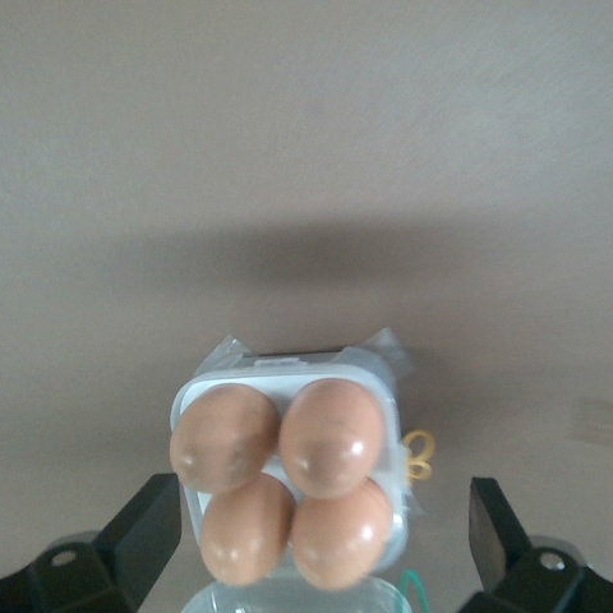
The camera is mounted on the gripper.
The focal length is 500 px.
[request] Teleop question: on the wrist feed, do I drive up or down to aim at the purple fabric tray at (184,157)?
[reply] Purple fabric tray not visible
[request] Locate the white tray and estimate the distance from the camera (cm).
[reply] (190,400), 21.4 cm
